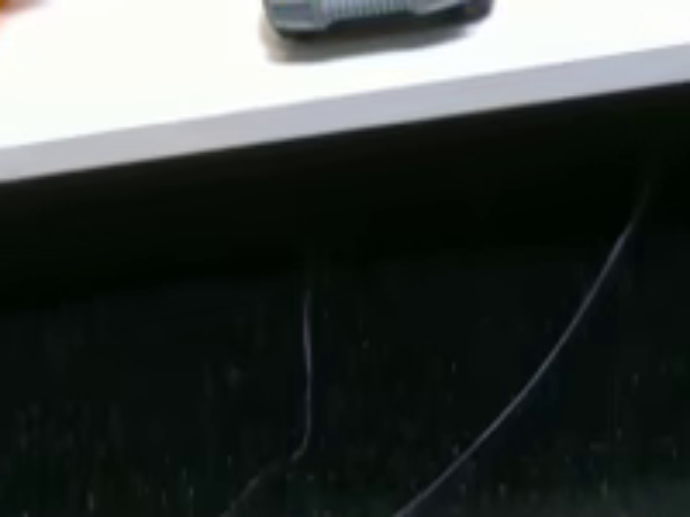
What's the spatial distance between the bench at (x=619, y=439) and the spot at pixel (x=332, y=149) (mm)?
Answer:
194
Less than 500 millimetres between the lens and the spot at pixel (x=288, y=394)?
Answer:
Yes
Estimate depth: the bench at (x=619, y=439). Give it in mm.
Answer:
303
